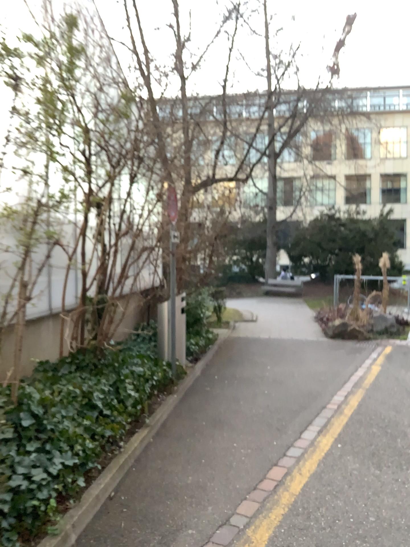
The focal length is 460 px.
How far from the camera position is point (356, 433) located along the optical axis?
394cm

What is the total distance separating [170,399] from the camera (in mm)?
4648

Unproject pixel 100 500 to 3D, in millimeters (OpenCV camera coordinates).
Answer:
(-628, 1406, 2770)

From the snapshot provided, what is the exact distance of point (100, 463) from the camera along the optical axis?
123 inches

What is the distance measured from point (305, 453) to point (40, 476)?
2026 mm

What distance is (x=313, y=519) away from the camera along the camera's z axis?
8.80 ft

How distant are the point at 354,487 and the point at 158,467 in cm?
135

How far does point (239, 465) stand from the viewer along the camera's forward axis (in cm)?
334

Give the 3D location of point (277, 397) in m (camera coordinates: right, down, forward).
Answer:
(0.78, 1.38, 4.87)

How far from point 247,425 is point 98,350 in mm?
1663

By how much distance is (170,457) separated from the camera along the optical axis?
3.45m

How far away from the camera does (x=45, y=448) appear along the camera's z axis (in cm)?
271

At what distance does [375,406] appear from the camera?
4590 millimetres

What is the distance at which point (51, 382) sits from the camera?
3811 millimetres

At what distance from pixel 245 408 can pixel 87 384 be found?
1.61m

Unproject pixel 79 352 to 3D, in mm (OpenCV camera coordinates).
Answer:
(-1231, 837, 4504)
